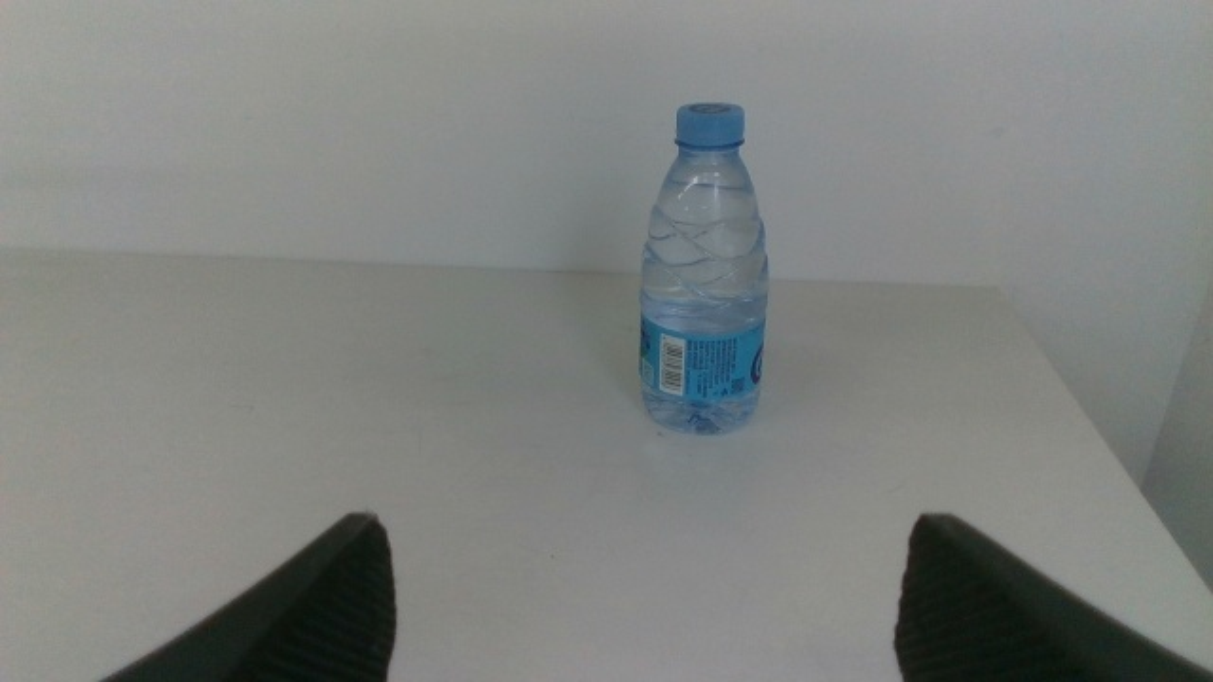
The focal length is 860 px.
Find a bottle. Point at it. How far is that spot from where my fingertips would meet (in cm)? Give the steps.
Where the fingertips would meet: pixel (653, 569), depth: about 11.9 cm
Bottle: pixel (706, 247), depth: about 40.6 cm
Forward = object depth - fingertip depth = 40.6 - 11.9 = 28.7 cm
Right of the fingertips: about 4.1 cm
Down from the fingertips: about -7.6 cm
Total distance = sqrt(forward^2 + right^2 + down^2) = sqrt(28.7^2 + 4.1^2 + (-7.6)^2) = 30.0 cm
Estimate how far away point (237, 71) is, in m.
0.617
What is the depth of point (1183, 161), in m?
0.566
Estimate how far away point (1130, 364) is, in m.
0.639
